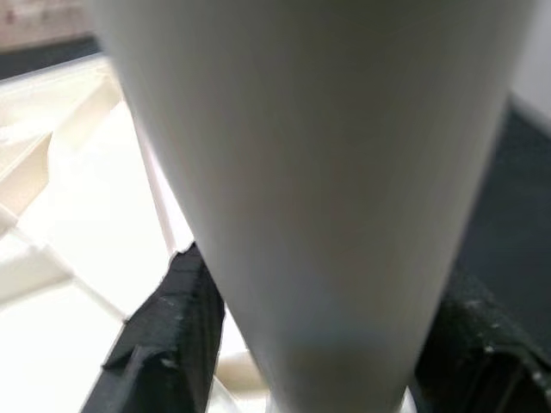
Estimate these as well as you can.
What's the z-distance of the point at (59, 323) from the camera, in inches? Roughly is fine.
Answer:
About 8 in.
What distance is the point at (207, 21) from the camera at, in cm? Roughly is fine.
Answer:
About 4 cm.
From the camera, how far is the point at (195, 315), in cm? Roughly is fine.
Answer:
About 7 cm.
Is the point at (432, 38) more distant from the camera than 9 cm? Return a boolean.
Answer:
False
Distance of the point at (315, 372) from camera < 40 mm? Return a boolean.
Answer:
False
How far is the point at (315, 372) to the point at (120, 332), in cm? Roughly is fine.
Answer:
About 4 cm.
